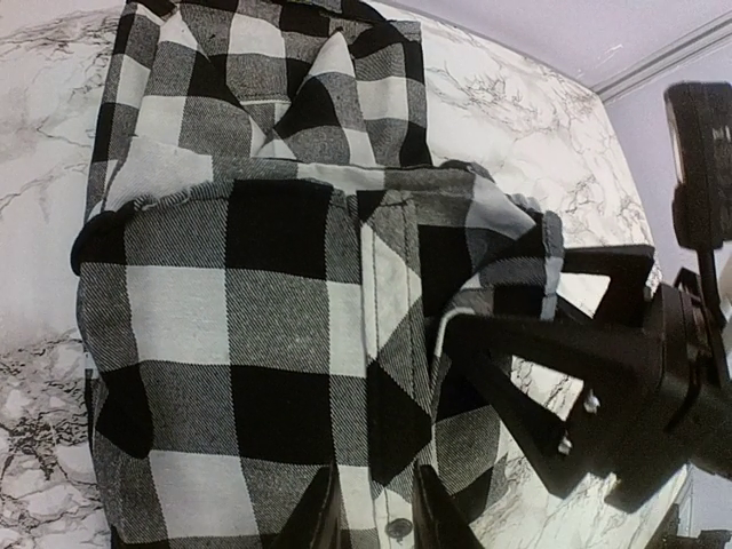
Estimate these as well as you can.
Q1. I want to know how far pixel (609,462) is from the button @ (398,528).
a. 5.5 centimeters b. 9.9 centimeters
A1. b. 9.9 centimeters

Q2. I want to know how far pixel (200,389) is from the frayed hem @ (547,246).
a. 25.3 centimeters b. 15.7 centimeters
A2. b. 15.7 centimeters

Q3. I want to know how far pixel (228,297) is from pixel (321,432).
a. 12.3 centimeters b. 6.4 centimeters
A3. b. 6.4 centimeters

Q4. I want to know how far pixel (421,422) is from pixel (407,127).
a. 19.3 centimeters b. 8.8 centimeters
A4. a. 19.3 centimeters

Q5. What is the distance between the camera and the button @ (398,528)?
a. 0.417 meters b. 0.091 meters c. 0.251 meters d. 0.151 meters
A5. d. 0.151 meters

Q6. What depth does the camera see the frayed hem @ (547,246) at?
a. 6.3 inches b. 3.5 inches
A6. a. 6.3 inches

